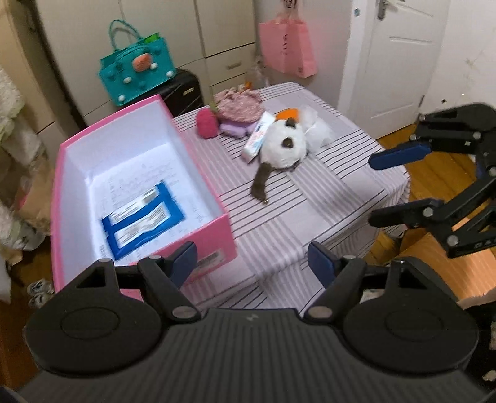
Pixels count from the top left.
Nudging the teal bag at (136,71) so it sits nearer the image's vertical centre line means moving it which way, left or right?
Right
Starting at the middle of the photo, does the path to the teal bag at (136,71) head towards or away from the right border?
Away from
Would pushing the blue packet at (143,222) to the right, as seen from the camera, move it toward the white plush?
Yes
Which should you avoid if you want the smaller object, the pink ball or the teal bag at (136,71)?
The teal bag
